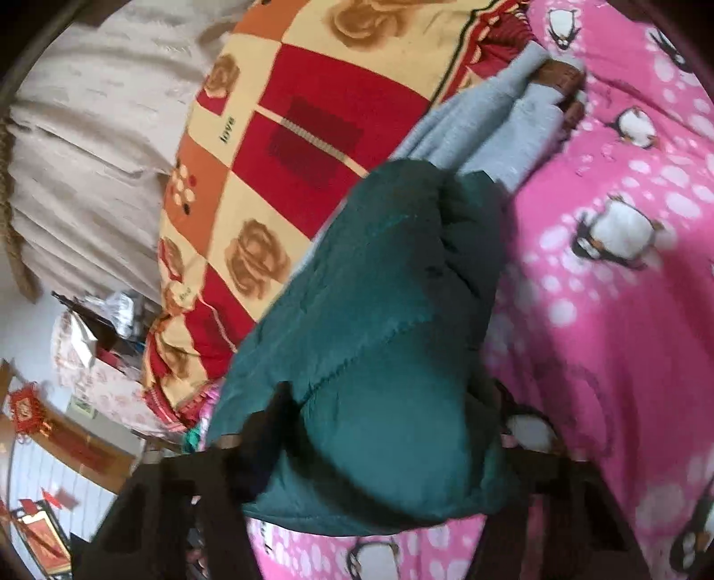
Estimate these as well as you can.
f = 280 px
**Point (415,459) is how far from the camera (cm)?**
6.3 cm

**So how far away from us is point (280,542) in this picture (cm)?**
19.0 cm

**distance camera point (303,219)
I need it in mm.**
412 mm

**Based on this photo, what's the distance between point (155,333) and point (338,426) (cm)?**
97.0 cm

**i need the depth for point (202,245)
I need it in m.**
0.580 m

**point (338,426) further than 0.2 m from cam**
no

